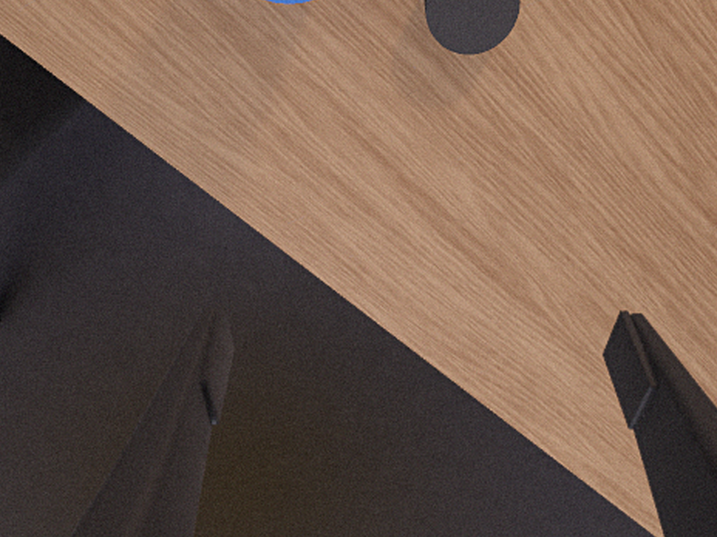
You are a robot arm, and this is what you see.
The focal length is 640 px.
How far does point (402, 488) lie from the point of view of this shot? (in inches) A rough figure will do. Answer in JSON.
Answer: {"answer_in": 86}
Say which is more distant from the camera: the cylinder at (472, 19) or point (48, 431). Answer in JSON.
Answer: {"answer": "point (48, 431)"}
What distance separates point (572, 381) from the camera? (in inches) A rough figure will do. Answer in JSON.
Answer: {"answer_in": 22}
